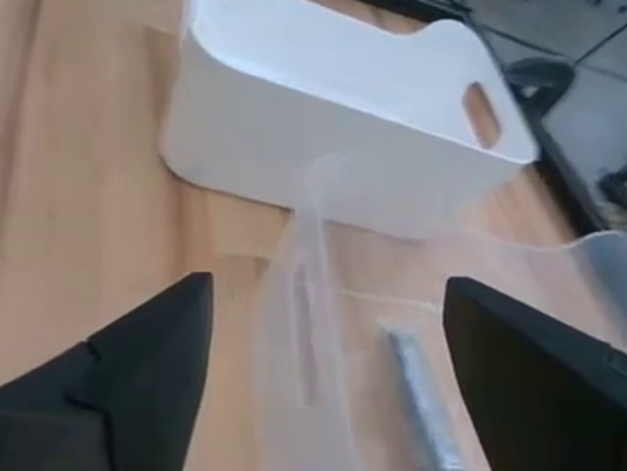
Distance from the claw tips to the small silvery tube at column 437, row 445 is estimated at 166 mm.
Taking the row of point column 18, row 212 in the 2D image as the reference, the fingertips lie below it.
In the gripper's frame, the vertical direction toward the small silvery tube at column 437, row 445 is down.
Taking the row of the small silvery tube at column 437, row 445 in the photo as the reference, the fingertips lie above it.
